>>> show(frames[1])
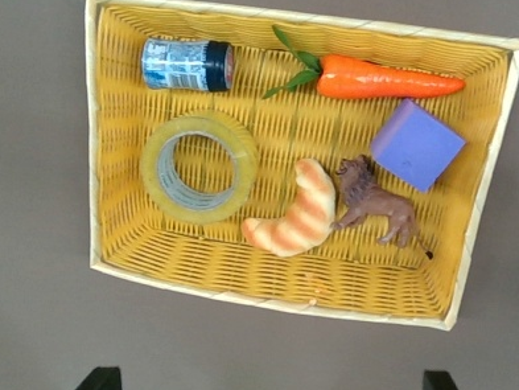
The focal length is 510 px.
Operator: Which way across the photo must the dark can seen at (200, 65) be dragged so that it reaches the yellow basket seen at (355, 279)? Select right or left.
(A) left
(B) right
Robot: B
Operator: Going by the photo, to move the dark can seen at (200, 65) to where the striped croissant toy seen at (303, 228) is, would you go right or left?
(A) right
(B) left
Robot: A
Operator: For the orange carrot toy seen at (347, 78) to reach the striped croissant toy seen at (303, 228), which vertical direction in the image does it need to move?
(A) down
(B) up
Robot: A
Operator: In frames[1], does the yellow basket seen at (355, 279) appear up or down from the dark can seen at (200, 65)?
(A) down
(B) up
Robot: A
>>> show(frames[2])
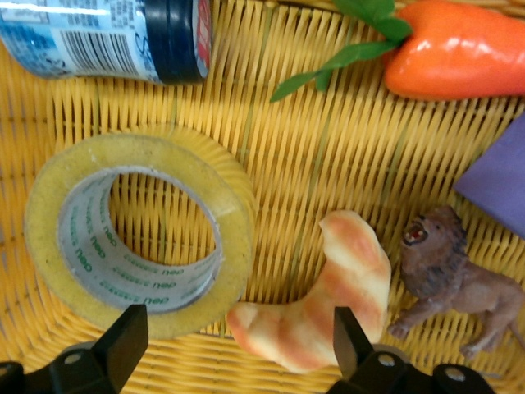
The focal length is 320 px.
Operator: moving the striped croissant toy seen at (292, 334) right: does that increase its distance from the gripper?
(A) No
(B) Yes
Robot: B
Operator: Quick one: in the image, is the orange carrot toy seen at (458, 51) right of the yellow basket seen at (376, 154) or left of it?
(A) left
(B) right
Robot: B
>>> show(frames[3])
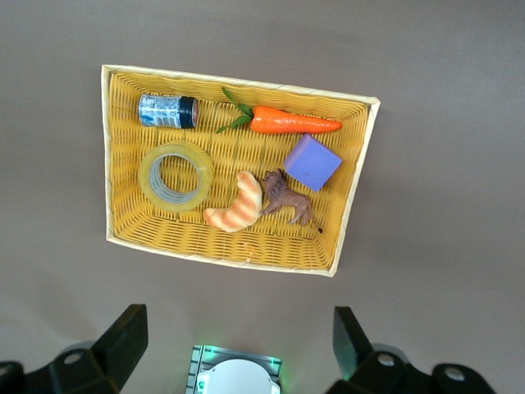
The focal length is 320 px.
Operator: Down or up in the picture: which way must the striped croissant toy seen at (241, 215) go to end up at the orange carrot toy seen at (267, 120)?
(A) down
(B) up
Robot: B
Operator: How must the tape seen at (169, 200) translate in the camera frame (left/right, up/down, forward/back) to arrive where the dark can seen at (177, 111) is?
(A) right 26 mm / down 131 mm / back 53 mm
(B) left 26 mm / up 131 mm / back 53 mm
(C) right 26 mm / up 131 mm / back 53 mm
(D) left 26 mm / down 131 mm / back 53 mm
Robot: C
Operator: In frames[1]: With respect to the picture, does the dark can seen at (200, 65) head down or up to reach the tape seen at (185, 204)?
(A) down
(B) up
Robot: A
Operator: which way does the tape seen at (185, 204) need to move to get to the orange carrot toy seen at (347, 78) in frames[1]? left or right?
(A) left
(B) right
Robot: B
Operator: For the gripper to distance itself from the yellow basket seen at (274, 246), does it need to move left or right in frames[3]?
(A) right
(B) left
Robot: B
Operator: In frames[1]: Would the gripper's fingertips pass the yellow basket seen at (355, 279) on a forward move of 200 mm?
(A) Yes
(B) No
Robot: B
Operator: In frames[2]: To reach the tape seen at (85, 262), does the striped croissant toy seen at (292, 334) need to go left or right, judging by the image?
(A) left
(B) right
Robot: A
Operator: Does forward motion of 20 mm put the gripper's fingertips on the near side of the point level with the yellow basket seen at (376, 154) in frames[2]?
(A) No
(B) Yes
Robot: B
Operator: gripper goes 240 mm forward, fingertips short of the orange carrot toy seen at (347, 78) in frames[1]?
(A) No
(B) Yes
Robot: B
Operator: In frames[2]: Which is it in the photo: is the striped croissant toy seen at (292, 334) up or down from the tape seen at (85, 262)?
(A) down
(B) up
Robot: A
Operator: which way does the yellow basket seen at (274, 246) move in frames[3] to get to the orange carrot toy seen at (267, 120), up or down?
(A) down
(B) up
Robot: B
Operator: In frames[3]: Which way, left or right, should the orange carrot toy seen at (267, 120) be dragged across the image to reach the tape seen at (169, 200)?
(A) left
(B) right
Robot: A
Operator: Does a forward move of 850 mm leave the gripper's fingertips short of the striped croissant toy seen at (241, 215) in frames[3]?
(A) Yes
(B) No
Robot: B
